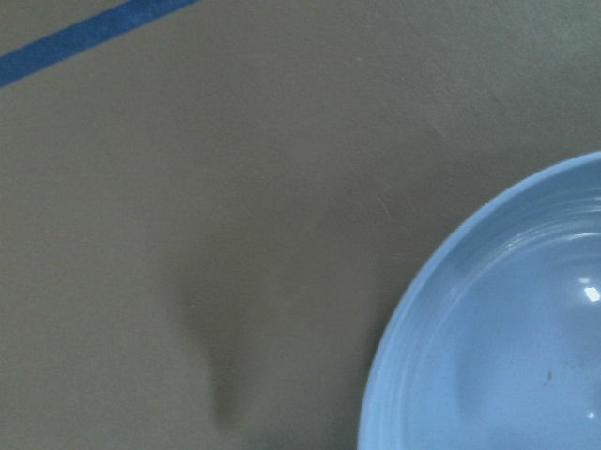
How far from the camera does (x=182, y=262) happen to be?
5.96 inches

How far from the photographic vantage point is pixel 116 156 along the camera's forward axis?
0.486ft

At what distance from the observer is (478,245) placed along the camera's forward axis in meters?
0.16

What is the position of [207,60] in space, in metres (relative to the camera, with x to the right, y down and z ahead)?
(-0.032, -0.058, 0.150)

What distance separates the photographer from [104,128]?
14.7 centimetres

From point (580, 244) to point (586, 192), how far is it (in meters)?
0.02

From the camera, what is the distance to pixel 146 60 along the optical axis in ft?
0.49

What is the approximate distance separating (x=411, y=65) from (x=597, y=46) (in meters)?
0.07

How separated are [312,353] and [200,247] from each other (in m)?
0.06

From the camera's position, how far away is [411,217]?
0.16 m

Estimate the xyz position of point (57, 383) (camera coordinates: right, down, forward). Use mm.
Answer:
(-83, 54, 149)

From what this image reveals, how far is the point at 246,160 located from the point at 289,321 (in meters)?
0.06

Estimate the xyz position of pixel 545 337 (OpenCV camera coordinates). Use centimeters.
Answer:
(9.2, 4.1, 16.4)

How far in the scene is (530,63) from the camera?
162 mm

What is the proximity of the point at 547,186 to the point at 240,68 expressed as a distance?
0.12 metres

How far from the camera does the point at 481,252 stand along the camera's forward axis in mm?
160

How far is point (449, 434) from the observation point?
0.16m

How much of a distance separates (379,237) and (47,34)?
0.437ft
